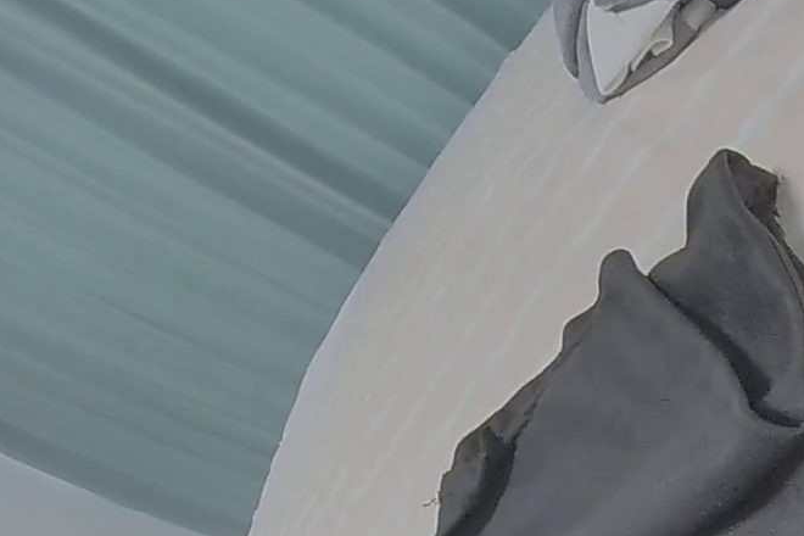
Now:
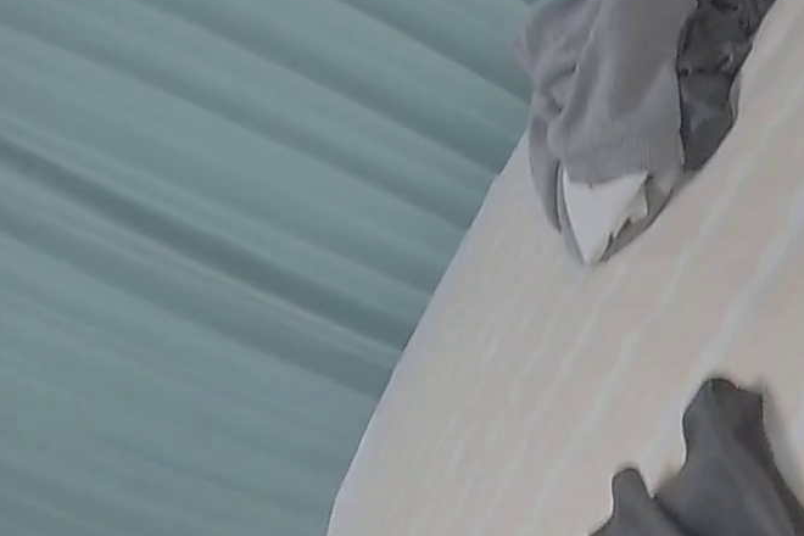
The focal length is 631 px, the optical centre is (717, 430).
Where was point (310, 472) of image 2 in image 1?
[288, 339]
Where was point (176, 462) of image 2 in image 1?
[153, 315]
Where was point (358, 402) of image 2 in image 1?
[347, 270]
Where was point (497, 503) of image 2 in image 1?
[473, 331]
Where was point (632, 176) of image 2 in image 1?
out of view
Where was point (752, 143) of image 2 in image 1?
out of view
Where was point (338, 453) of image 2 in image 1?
[318, 323]
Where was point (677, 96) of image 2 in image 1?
out of view
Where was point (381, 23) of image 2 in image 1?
out of view
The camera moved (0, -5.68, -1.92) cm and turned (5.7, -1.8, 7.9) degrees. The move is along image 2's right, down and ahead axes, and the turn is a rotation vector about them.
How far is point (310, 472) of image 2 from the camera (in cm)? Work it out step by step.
Match in image 1: (288, 339)
Lens distortion: too large to triangulate
Depth by eye ≈ 173.4 cm
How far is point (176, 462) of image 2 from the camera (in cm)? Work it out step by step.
Match in image 1: (153, 315)
Lens distortion: too large to triangulate
Depth by eye ≈ 155.0 cm
